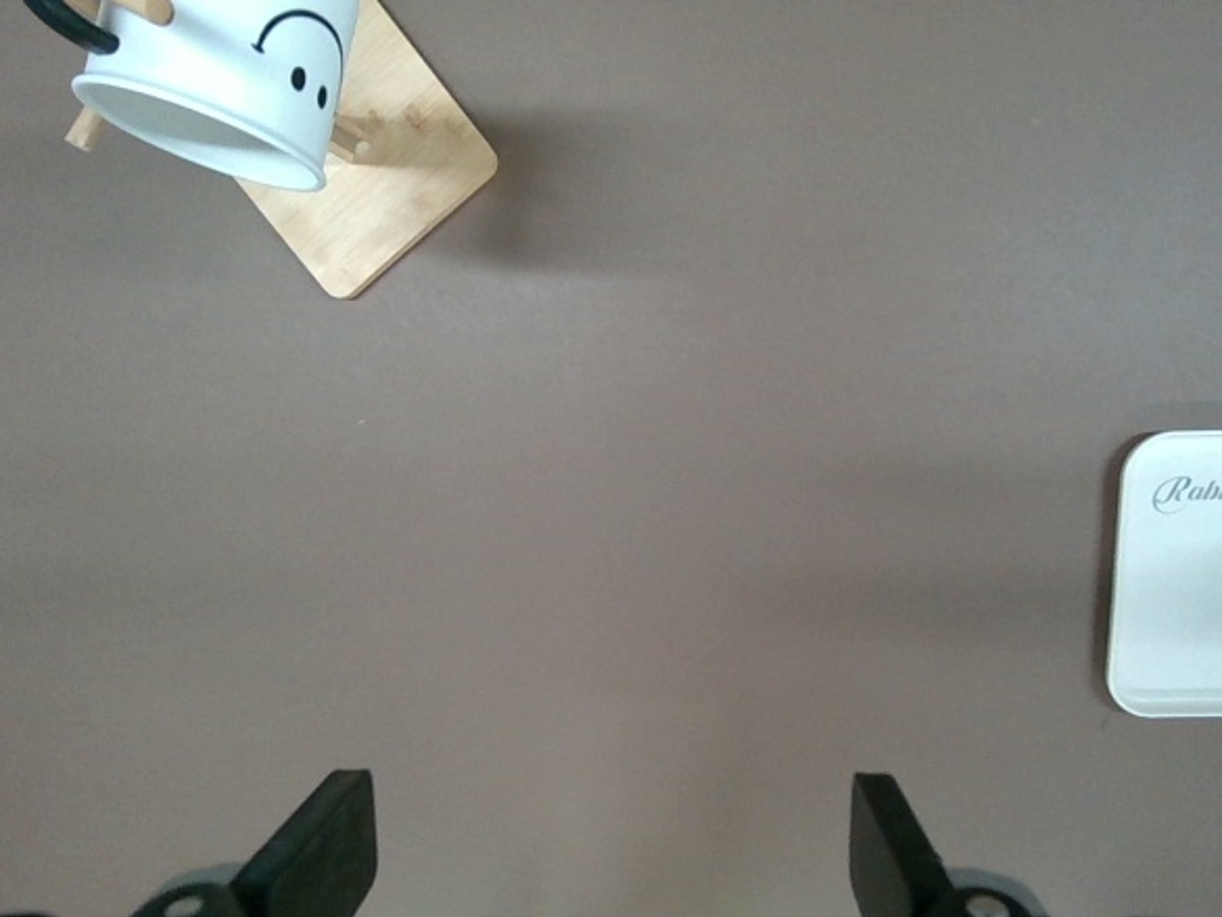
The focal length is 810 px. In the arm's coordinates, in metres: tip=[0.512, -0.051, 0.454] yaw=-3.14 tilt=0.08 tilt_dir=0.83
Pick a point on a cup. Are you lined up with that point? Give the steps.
Cup: at (228, 84)
Going straight down, the gripper lands at: (683, 504)
Gap right in the picture ~ -0.162 m
Gap up in the picture ~ 0.204 m
Picture right, in the arm's axes = (cos(yaw), sin(yaw)) = (cos(-3.14), sin(-3.14)) = (-1.000, -0.002)
Picture up, in the arm's axes = (-sin(yaw), cos(yaw)) = (0.002, -1.000)
Move = gap right * picture right + gap up * picture up = -0.162 * (-1.000, -0.002) + 0.204 * (0.002, -1.000) = (0.162, -0.204) m
Goal = tip + move = (0.512, -0.051) + (0.162, -0.204) = (0.674, -0.255) m
Length of the move = sqrt(0.162**2 + (-0.204)**2) = 0.260 m
Lined up (within 0.02 m)? 0.260 >= 0.02, so no
